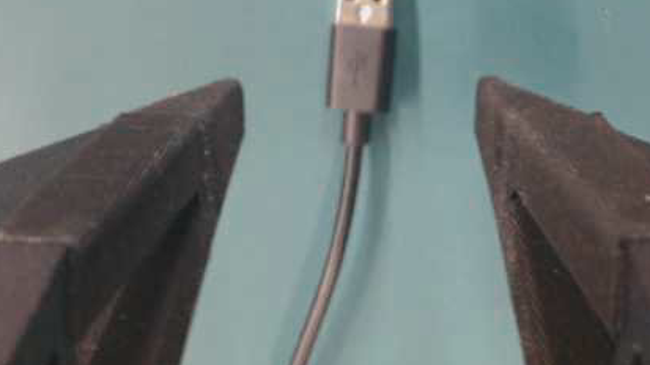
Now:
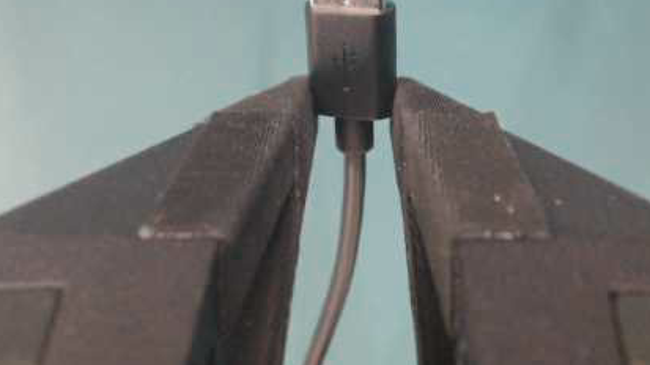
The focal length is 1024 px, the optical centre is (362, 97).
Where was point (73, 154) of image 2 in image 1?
hidden
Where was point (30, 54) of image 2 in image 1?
[17, 61]
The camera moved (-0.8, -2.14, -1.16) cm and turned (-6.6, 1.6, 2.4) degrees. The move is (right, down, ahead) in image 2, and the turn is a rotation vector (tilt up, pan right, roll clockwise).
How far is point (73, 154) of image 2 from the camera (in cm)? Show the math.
In image 1: hidden, so can't triangulate
Depth by eye ≈ 24.5 cm
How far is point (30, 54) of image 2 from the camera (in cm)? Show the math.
In image 1: (17, 61)
Lens distortion: small
Corrected for the turn = (17, 61) rotated by (6.6, -1.6, -2.4) degrees = (-23, -44)
Shift in y = -44 − 54 = -98 px
Pixels from centre = -44 − 97 = -141 px
Depth = (focal length × move down − pixels from centre × move ahead) ÷ shift = (1024 × (-2.14) − (-141) × (-1.16)) ÷ (-98) = (-2191.36 − 163.56) ÷ (-98) = -2354.92 ÷ (-98) = 24.0 cm
